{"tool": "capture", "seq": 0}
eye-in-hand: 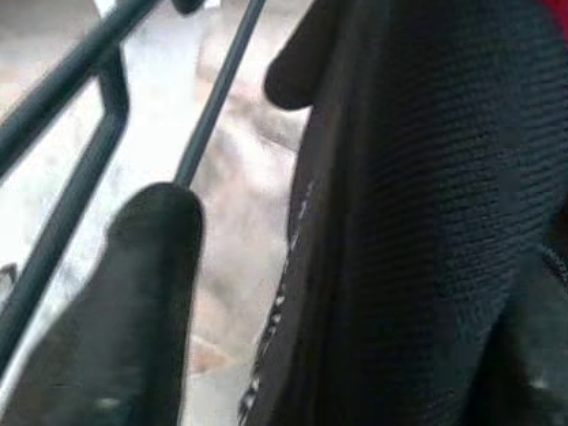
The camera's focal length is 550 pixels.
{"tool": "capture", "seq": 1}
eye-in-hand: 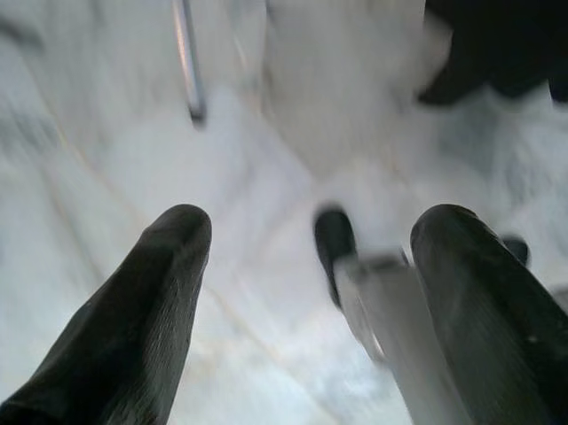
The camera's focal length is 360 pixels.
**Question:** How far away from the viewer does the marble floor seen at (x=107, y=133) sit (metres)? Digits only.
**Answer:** 0.620

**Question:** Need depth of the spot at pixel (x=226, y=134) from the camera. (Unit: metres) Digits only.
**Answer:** 0.609

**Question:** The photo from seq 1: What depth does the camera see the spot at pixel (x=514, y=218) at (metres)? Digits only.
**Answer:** 0.614

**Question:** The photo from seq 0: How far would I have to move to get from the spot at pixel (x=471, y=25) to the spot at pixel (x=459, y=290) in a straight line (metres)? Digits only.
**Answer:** 0.030

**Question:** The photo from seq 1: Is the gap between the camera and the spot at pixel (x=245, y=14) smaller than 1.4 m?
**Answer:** yep

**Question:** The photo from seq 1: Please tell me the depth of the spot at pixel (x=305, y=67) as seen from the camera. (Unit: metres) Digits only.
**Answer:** 0.600

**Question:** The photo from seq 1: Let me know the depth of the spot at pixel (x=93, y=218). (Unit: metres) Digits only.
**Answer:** 0.637

